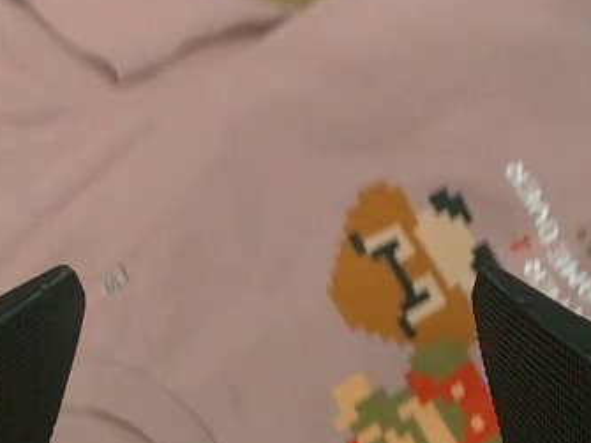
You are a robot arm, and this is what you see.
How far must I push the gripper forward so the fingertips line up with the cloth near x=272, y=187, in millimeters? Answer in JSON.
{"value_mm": 176}

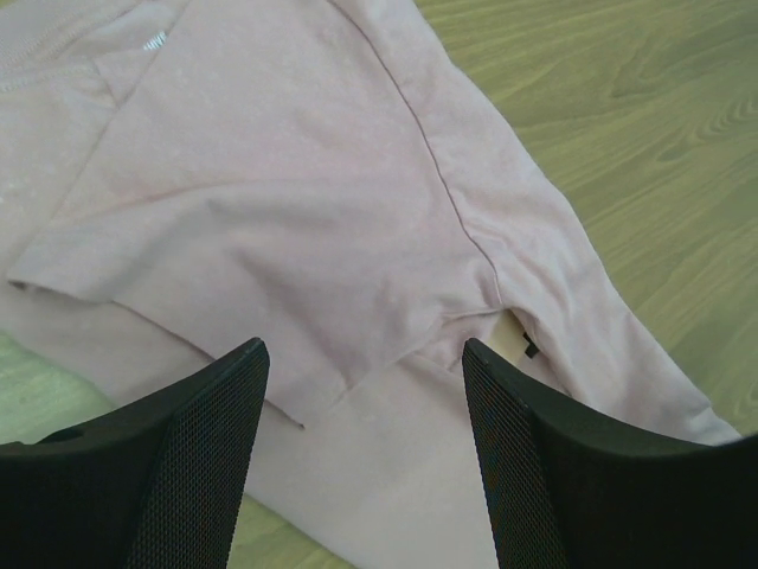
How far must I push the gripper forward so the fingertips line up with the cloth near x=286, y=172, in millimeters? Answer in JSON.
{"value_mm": 109}

